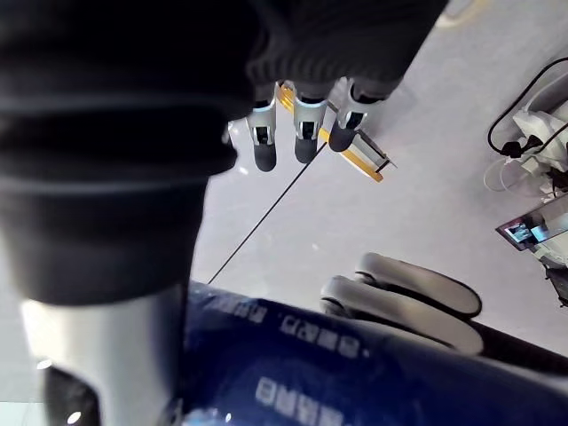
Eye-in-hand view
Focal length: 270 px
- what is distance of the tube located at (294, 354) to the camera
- It's roughly 0.097 meters from the lens.
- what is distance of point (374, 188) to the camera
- It's roughly 0.718 meters from the lens.
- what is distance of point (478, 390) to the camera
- It's roughly 0.088 meters from the lens.
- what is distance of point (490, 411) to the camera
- It's roughly 0.083 meters from the lens.
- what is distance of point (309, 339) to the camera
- It's roughly 0.102 meters from the lens.
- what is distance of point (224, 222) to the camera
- It's roughly 0.763 meters from the lens.
